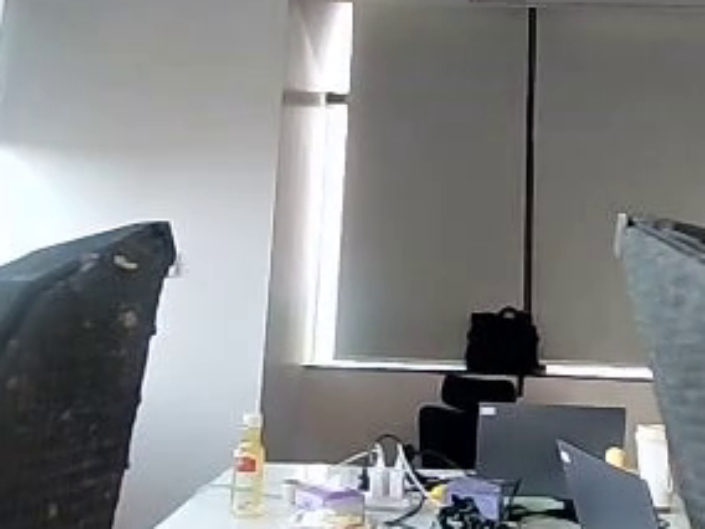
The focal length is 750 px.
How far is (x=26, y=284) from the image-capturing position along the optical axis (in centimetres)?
7.3

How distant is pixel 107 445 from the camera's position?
0.085 meters

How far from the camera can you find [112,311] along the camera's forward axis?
0.278 ft

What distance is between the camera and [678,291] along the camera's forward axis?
8.0cm

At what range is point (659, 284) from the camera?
8.4 centimetres

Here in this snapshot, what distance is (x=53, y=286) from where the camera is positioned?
0.074 metres
